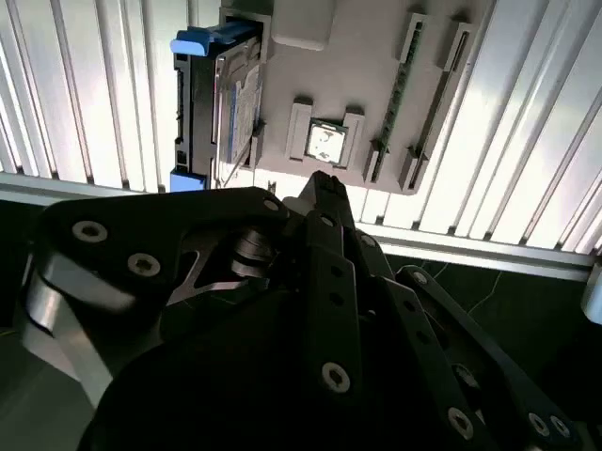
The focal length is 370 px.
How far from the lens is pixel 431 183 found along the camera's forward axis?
0.380m

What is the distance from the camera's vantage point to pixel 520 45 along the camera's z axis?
307mm

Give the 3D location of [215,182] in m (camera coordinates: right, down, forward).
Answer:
(-0.052, -0.025, 0.230)

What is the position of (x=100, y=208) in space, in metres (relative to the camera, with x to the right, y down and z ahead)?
(-0.043, -0.003, 0.080)

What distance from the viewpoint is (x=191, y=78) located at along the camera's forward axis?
0.620 feet

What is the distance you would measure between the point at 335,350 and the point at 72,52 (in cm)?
38.5

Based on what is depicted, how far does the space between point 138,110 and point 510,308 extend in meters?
1.601

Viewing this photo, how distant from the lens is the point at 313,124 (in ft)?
1.126

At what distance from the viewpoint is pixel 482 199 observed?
383mm

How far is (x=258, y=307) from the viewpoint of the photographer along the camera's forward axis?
8.2 centimetres

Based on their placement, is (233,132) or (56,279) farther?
(233,132)

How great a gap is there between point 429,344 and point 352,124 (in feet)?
0.912

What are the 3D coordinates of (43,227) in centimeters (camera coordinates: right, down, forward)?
(-4.8, 0.1, 6.9)

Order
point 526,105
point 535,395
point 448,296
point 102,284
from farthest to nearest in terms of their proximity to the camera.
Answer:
point 526,105 → point 448,296 → point 535,395 → point 102,284

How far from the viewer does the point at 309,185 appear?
0.162 meters

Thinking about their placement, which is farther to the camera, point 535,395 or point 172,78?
point 172,78

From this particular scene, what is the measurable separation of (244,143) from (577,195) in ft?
1.100

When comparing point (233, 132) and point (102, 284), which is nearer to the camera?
point (102, 284)

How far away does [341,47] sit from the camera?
31.0cm

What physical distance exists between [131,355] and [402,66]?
30.7cm

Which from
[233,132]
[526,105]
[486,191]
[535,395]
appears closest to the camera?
[535,395]

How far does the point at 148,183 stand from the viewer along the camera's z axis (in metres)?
0.402

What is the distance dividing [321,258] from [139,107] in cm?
33.0
